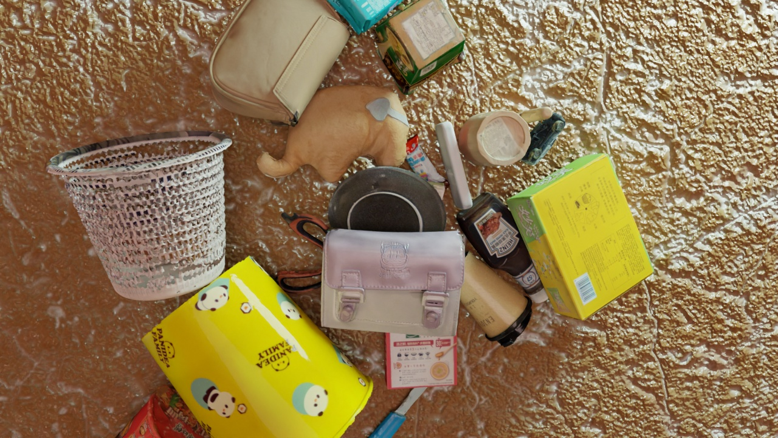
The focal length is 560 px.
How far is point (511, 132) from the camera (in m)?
0.788
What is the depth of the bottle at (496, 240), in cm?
88.5
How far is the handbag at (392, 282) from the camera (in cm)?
80.0
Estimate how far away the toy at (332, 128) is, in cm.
81.8
